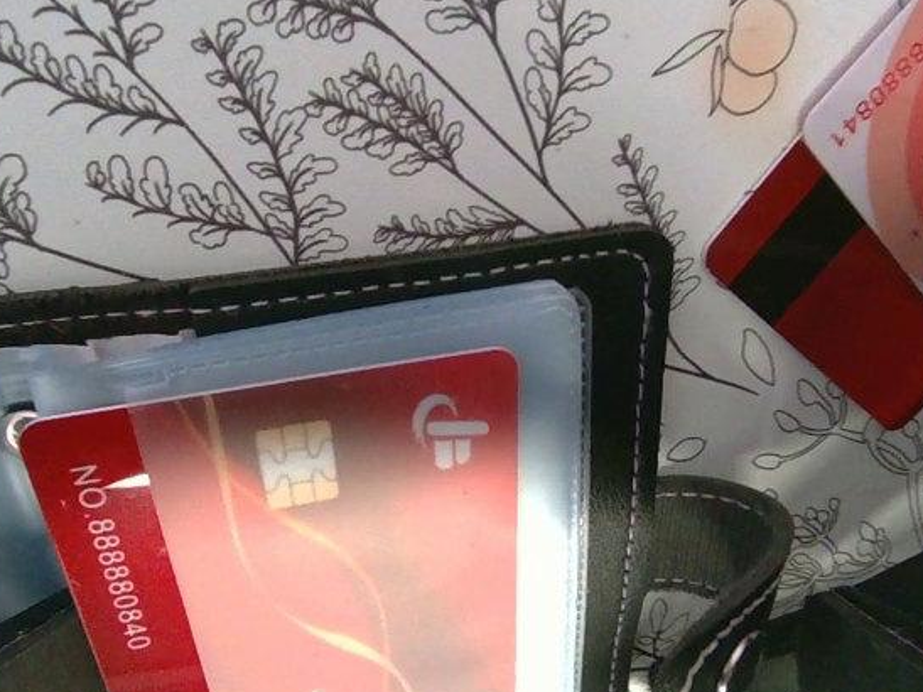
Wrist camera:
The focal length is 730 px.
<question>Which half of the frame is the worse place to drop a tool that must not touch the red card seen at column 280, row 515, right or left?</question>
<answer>Left.</answer>
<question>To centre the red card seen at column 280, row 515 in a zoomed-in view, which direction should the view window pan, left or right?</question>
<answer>Left.</answer>
